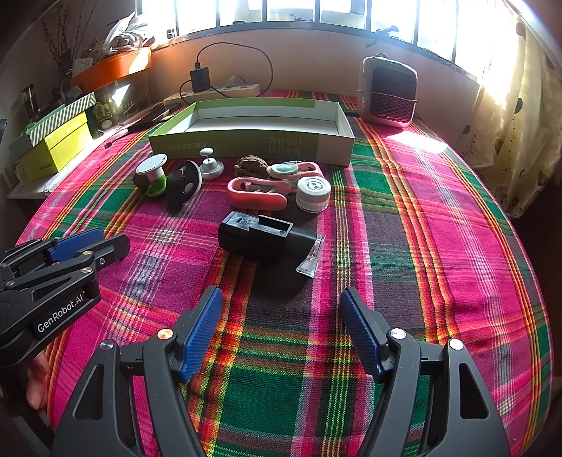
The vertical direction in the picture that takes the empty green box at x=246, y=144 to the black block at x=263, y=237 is down.
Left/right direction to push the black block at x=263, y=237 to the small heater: right.
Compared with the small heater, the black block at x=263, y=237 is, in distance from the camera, closer.
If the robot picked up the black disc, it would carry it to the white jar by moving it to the right in the frame.
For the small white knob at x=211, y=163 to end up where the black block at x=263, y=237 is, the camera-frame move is 55 mm to the right, 68 mm down and 60 mm back.
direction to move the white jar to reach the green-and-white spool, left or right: left
